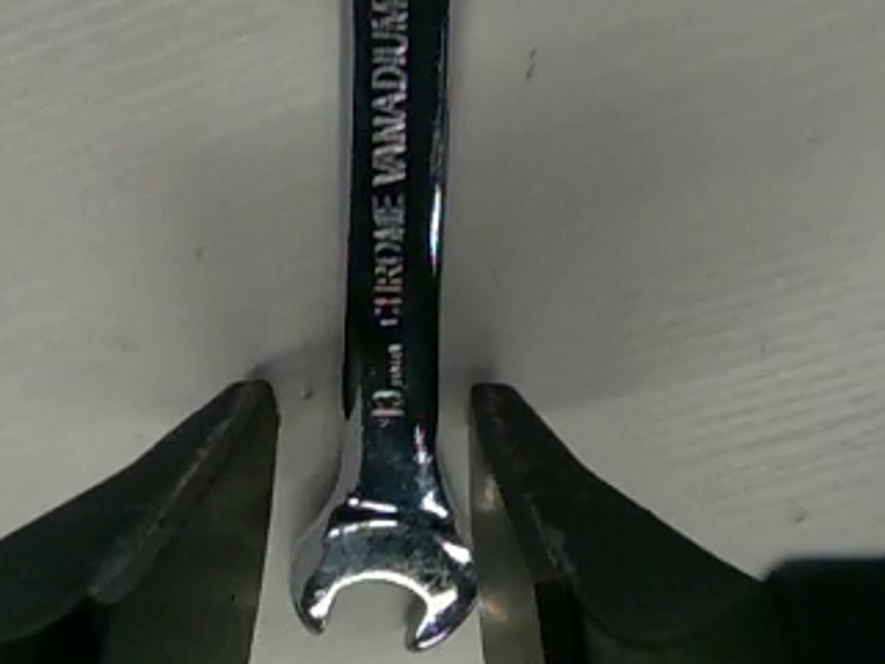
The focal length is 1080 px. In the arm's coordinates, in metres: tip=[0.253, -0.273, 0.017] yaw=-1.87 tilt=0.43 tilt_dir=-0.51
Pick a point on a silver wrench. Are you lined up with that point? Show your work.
Silver wrench: at (395, 152)
Spot straight below the gripper: (368, 404)
Offset right in the picture ≈ 0.004 m
Offset up in the picture ≈ 0.038 m
Picture right, in the arm's axes = (cos(yaw), sin(yaw)) = (cos(-1.87), sin(-1.87)) = (-0.295, -0.956)
Picture up, in the arm's axes = (-sin(yaw), cos(yaw)) = (0.956, -0.295)
Move = offset right × picture right + offset up × picture up = 0.004 × (-0.295, -0.956) + 0.038 × (0.956, -0.295) = (0.035, -0.015) m
New position = tip + move = (0.253, -0.273) + (0.035, -0.015) = (0.288, -0.288) m
Distance to move = √(0.035² + (-0.015)²) = 0.038 m
Lined up (within 0.02 m)? 0.038 ≥ 0.02, so no
